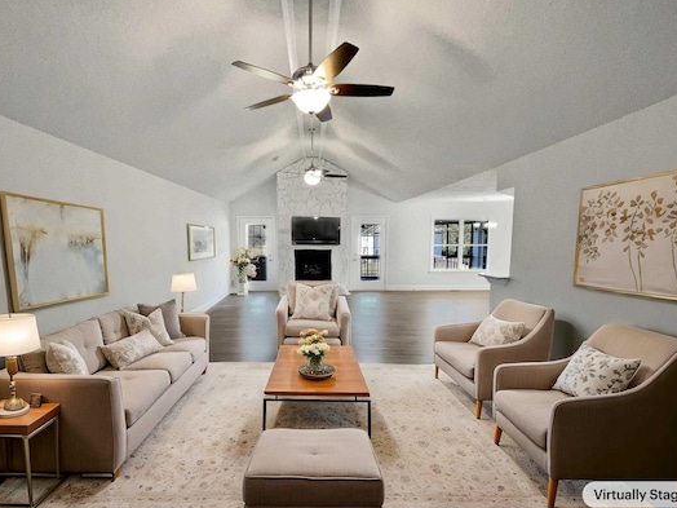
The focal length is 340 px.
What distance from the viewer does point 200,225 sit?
7.10 m

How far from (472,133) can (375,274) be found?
6424 millimetres

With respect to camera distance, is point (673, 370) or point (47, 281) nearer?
point (673, 370)

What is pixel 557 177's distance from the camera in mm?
3659

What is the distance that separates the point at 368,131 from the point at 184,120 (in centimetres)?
274

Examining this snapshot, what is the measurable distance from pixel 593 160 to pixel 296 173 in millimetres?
7071

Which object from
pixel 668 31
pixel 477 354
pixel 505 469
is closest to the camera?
pixel 668 31

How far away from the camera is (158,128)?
385 cm

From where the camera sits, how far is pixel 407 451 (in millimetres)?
2596

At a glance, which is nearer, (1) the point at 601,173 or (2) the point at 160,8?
(2) the point at 160,8

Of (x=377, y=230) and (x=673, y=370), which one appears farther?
(x=377, y=230)

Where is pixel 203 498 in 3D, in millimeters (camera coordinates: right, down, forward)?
(-847, 1527, 2018)

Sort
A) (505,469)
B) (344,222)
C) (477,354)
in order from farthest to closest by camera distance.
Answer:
(344,222) > (477,354) > (505,469)

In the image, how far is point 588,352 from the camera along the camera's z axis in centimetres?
258

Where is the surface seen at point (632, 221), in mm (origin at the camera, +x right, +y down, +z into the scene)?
(2218, -234, 2775)

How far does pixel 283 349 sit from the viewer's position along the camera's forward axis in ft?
11.9

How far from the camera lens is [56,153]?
3035 mm

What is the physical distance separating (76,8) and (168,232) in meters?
3.89

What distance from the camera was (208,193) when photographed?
7.52 meters

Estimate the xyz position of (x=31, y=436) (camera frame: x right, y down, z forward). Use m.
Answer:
(-1.89, 1.12, 1.94)

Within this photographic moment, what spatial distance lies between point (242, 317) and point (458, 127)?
506cm

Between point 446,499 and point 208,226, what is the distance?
6909mm

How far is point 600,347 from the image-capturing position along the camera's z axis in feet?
8.75
